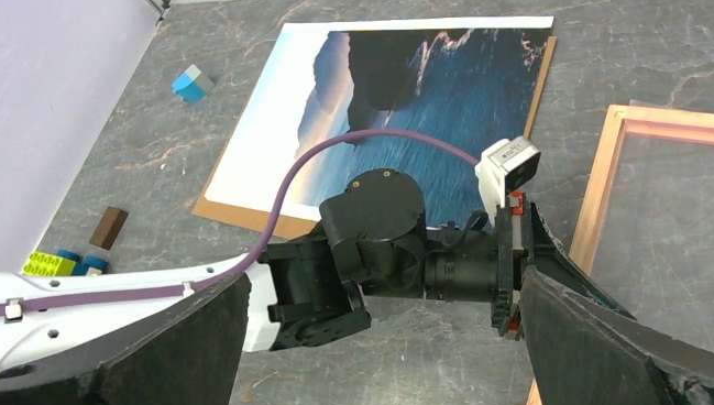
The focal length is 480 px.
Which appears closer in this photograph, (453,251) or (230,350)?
(230,350)

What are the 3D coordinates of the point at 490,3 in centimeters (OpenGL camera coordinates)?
(16.9, 25.0, -60.1)

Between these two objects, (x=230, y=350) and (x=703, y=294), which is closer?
(x=230, y=350)

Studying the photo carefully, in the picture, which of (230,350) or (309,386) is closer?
(230,350)

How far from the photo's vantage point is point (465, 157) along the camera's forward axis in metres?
0.496

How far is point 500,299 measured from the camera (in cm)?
32.3

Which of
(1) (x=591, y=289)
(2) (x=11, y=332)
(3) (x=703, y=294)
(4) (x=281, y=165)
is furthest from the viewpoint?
(4) (x=281, y=165)

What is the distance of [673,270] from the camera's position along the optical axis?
1.270 feet

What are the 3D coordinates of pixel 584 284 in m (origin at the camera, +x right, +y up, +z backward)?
(0.171, -0.061, -0.342)

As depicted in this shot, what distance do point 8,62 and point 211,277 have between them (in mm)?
684

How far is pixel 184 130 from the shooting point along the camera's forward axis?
2.433 feet

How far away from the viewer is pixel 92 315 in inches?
11.61

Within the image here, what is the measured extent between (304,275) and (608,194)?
298mm

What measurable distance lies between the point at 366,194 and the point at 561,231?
227mm

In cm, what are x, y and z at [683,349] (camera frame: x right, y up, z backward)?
(5.9, -2.7, -8.0)

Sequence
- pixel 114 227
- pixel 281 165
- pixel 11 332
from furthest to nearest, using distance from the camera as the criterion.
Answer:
pixel 114 227, pixel 281 165, pixel 11 332

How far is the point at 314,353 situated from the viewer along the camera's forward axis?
1.620 feet

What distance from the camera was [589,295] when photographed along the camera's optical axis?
33.6 centimetres

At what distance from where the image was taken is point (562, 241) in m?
0.437

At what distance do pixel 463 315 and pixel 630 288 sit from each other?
150mm

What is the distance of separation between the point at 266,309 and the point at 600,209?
31.5 centimetres

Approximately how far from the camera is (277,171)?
624mm

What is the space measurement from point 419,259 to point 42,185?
0.777 metres
